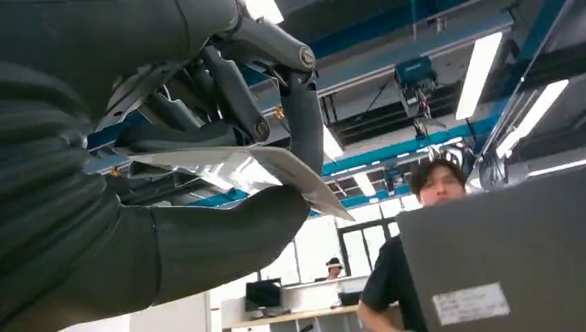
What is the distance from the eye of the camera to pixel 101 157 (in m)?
3.327
